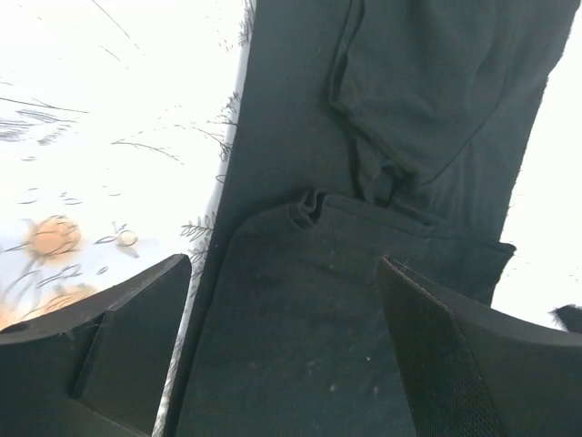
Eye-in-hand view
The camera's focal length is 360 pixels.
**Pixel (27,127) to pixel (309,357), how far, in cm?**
approximately 18.7 cm

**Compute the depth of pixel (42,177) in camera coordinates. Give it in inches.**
approximately 5.9 in

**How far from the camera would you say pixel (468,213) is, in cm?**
approximately 27.0 cm

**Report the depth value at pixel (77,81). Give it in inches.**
approximately 5.9 in

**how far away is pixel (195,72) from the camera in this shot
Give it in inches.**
approximately 6.8 in

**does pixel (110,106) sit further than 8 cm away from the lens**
yes

